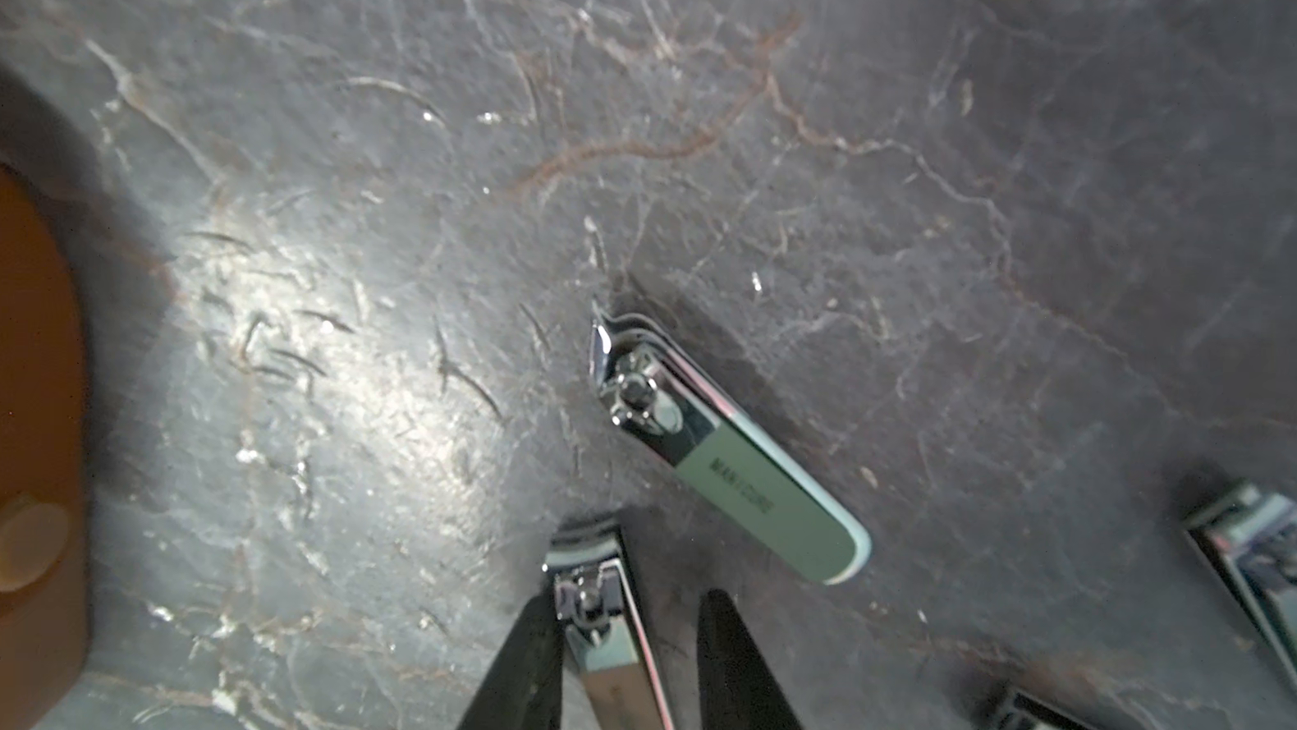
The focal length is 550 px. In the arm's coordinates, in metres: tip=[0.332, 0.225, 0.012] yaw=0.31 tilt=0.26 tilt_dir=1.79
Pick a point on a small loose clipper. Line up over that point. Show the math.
Small loose clipper: at (625, 692)
Spot straight below the gripper: (636, 642)
Error right in the picture ≈ -0.001 m
Error up in the picture ≈ -0.008 m
Picture right, in the arm's axes = (cos(yaw), sin(yaw)) = (cos(0.31), sin(0.31)) = (0.952, 0.305)
Picture up, in the arm's axes = (-sin(yaw), cos(yaw)) = (-0.305, 0.952)
Move = error right · picture right + error up · picture up = -0.001 · (0.952, 0.305) + (-0.008) · (-0.305, 0.952) = (0.001, -0.008) m
New position = tip + move = (0.332, 0.225) + (0.001, -0.008) = (0.333, 0.217) m
Length of the move = √(0.001² + (-0.008)²) = 0.008 m
Lined up before the move (within 0.02 m)? 0.008 < 0.02, so yes
